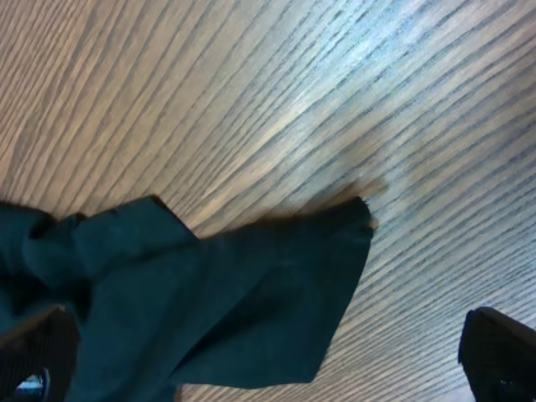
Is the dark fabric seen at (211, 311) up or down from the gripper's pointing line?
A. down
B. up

A

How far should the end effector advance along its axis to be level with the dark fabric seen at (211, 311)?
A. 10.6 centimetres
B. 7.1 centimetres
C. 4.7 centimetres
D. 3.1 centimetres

A

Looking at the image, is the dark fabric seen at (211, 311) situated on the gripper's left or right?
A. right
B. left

B

